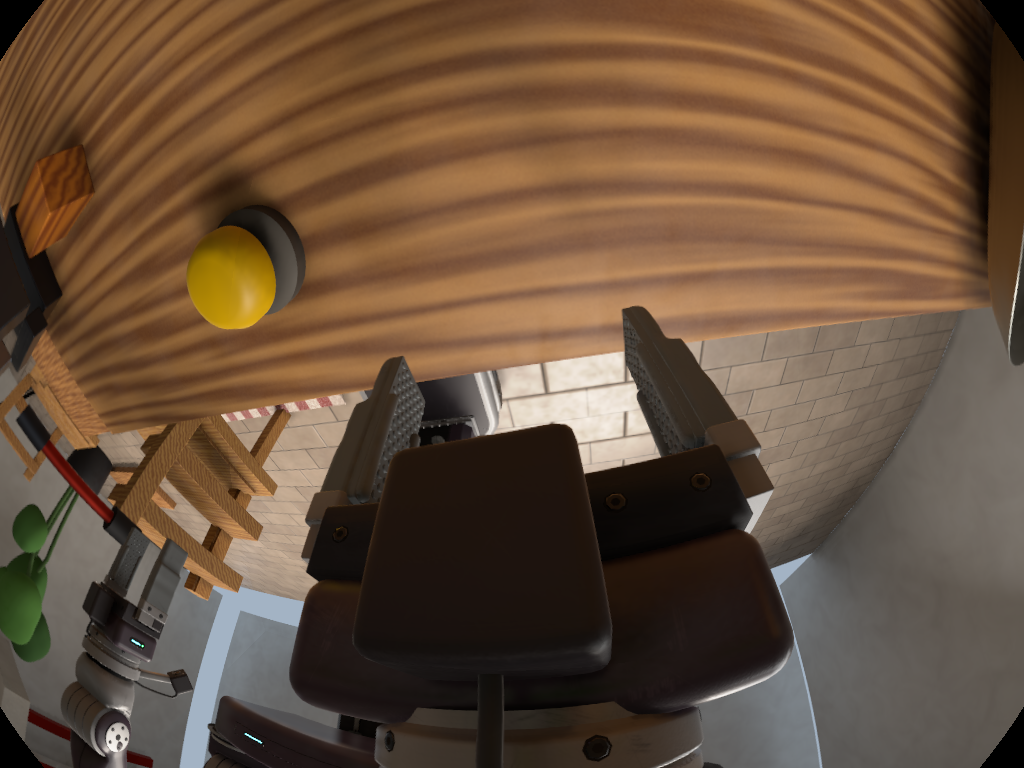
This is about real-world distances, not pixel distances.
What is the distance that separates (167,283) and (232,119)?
13.6 cm

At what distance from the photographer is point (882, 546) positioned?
66.61 inches

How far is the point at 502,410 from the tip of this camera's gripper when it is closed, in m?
1.25

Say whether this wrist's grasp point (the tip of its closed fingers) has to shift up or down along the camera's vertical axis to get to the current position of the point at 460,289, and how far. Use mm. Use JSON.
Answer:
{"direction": "up", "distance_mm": 40}

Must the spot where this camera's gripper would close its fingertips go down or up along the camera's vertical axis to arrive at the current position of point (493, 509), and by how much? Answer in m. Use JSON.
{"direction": "down", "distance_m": 0.028}

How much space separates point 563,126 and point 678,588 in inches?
6.98

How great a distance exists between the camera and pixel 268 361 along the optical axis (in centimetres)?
22.2

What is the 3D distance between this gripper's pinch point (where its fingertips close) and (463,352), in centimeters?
6.8

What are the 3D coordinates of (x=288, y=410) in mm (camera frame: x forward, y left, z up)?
(1406, 990, -117)

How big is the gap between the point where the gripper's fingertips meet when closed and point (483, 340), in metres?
0.06

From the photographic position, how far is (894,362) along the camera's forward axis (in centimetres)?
121.1

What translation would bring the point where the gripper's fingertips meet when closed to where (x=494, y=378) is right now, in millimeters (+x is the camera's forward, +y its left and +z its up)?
(1029, 59, 6)

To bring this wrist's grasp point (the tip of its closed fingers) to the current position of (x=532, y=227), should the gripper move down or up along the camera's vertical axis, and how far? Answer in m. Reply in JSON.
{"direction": "up", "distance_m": 0.067}

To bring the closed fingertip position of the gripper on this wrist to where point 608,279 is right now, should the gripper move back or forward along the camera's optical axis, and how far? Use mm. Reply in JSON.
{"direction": "forward", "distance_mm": 30}

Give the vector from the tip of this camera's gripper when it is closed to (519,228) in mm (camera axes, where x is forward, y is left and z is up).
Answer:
(14, -2, 66)

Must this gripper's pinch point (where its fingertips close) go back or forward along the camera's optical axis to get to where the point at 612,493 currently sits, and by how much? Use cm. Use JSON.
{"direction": "back", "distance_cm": 9.0}

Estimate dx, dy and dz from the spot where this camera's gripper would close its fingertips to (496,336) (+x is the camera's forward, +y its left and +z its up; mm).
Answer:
(53, 11, 16)

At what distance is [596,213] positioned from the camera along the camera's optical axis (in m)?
0.17

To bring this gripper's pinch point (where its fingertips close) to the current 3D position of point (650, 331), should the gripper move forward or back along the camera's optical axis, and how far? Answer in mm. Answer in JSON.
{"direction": "back", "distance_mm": 33}

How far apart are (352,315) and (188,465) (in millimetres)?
1010
